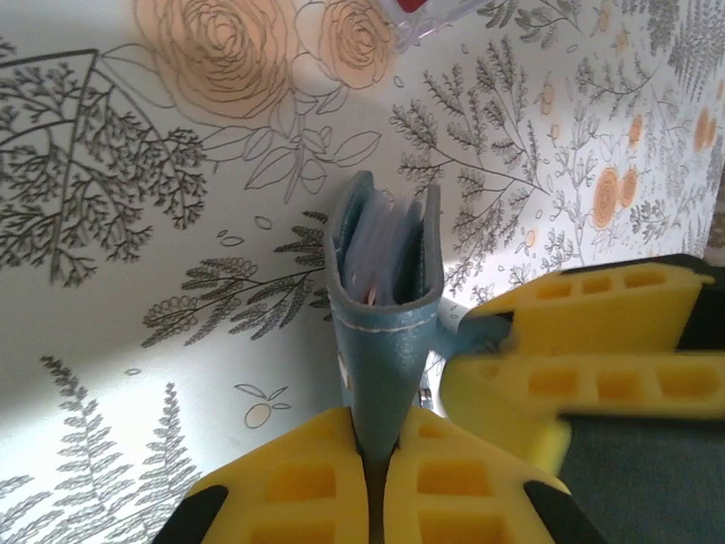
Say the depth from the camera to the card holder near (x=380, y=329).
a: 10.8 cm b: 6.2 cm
b
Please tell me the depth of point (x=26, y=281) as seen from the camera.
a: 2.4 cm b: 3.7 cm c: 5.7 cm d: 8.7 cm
d
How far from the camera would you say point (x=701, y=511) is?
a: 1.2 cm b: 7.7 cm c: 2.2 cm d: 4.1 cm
b
